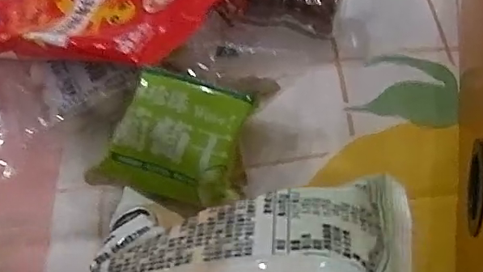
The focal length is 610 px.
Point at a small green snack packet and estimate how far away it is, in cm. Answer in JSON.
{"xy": [172, 147], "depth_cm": 19.9}
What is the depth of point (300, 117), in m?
0.238
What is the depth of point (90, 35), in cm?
22.9
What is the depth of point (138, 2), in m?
0.235
